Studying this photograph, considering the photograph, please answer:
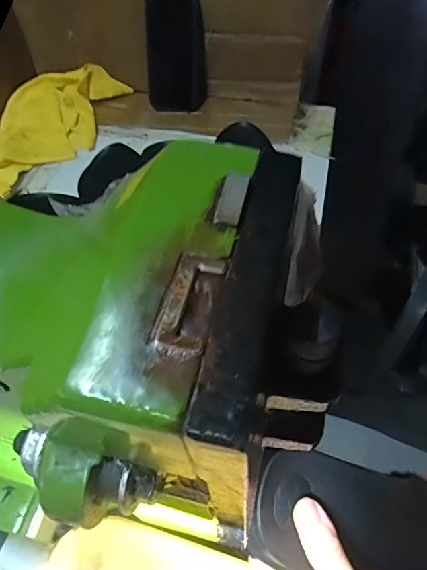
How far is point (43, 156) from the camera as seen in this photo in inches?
28.08

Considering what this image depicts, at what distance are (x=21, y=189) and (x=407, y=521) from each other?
0.63 meters

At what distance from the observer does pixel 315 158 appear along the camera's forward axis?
678 mm

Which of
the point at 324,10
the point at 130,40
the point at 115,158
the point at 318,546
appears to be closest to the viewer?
the point at 318,546

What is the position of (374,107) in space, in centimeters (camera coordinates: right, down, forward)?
(40.8, -45.1, 115.8)

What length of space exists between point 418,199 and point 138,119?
0.76 m

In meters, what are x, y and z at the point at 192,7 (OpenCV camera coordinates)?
(-0.032, -0.425, 0.694)

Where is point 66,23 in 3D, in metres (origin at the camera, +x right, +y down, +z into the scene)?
(-0.254, -0.451, 0.776)

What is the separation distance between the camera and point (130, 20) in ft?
2.45

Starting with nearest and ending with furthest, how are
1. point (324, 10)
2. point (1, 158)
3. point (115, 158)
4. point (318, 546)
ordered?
point (318, 546), point (115, 158), point (1, 158), point (324, 10)

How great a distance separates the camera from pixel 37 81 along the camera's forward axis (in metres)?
0.81

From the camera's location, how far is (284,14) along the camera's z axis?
68.5cm

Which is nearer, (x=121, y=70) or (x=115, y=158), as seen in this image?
(x=115, y=158)

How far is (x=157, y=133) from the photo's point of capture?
2.423 ft

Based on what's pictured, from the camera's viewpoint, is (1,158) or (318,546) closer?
(318,546)

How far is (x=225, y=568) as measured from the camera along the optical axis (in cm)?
12.2

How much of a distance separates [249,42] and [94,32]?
27.6 cm

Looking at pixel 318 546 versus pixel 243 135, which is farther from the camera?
pixel 243 135

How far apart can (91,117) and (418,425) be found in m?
1.11

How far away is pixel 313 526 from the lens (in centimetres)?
25.0

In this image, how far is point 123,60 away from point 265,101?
0.27m

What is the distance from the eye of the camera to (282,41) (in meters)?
0.70

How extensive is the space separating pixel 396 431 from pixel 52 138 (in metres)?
1.13
